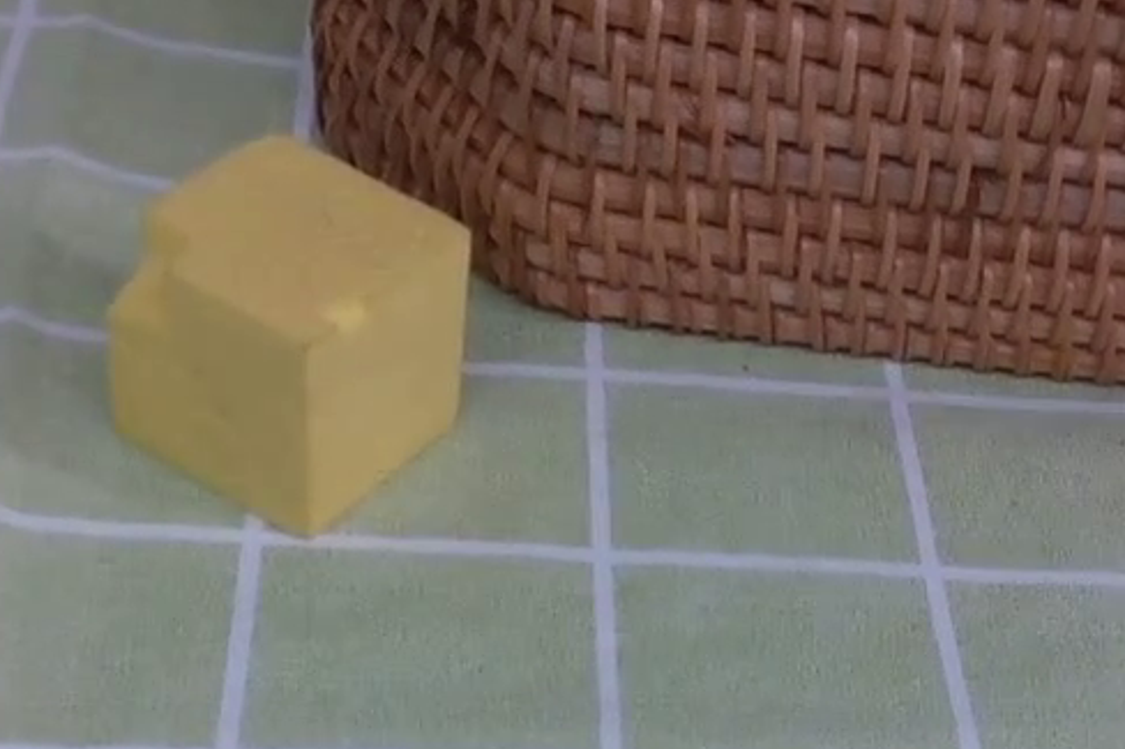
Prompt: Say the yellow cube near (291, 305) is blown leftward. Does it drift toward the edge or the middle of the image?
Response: the edge

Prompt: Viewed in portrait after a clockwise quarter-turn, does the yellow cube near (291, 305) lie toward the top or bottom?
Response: top

